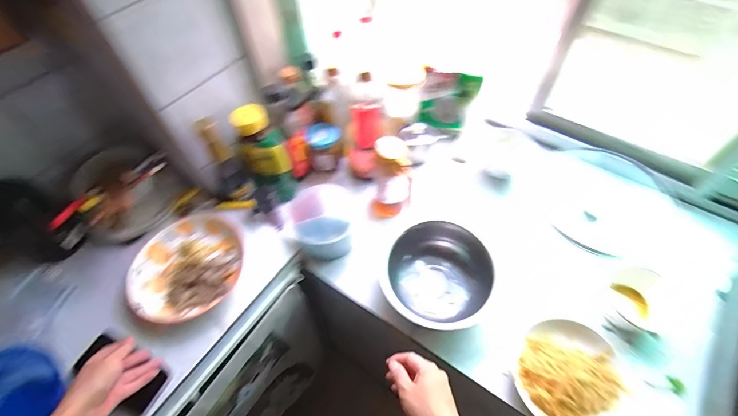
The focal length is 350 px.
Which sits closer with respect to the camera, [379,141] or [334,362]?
[379,141]

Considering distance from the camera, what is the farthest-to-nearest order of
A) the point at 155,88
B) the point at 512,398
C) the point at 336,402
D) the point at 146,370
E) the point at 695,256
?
the point at 336,402
the point at 155,88
the point at 695,256
the point at 512,398
the point at 146,370

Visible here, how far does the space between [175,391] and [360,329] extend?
0.586 metres

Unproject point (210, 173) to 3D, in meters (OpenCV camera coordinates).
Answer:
(-0.320, -0.070, 0.716)

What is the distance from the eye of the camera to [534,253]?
2.545ft

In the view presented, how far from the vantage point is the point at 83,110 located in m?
0.747

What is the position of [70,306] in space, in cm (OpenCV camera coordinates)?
(-51.2, 16.9, 60.6)

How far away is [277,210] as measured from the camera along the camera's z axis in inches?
29.80

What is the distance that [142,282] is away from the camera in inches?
24.67

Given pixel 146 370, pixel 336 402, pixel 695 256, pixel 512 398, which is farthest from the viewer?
pixel 336 402

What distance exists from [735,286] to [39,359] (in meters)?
1.206

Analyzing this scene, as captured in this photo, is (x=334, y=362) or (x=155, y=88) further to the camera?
(x=334, y=362)

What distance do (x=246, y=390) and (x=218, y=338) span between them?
217mm

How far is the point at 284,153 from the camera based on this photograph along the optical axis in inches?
27.82

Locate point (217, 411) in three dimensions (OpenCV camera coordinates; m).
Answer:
(-0.280, 0.374, 0.652)

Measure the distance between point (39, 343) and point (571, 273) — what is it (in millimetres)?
940

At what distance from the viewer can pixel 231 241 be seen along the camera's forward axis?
2.217 ft

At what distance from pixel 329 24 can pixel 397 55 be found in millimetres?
221

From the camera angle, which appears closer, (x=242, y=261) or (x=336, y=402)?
(x=242, y=261)

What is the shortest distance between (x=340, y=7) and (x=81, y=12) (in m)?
0.478

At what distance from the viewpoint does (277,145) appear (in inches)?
27.10

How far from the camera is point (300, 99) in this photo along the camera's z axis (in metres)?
0.739

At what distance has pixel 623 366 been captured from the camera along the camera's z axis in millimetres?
610
